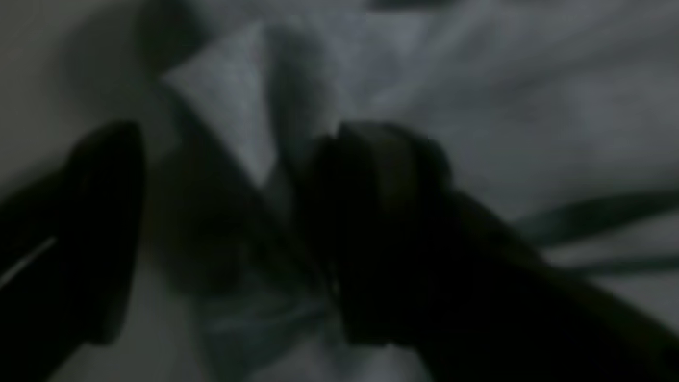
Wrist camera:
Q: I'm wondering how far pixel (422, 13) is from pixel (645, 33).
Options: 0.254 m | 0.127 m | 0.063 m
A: 0.063 m
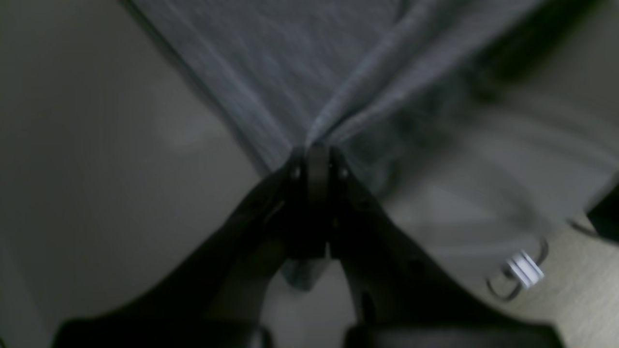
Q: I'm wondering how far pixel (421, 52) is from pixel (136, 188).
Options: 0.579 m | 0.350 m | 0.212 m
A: 0.212 m
